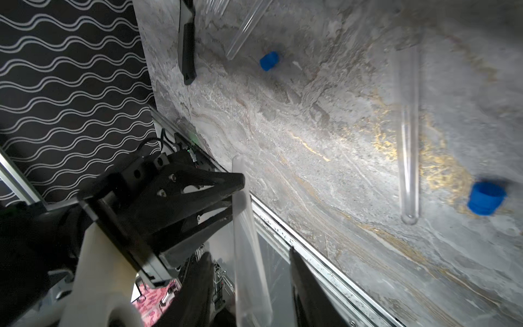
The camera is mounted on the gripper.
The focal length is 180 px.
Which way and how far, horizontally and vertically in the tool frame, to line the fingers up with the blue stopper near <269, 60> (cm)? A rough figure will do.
2 to the right, 9 up
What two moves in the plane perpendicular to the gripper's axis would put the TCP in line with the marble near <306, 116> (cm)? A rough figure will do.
6 to the right, 3 up
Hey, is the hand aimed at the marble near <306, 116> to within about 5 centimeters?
no
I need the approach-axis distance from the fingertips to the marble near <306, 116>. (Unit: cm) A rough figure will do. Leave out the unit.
16
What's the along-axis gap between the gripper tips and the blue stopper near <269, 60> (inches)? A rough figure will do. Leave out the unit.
7
